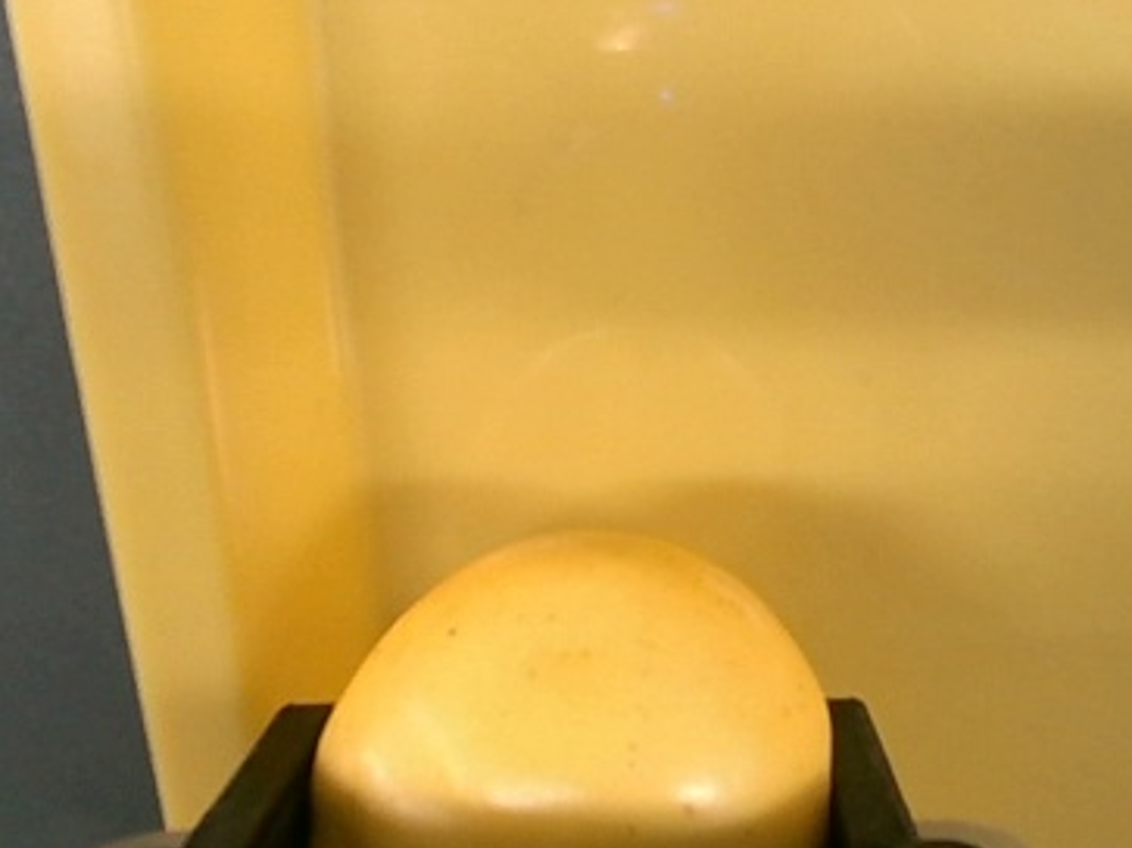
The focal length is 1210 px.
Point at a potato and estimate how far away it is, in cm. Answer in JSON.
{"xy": [575, 762], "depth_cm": 12.2}
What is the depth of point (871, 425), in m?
0.169
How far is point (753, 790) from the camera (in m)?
0.124
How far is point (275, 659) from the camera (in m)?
0.161
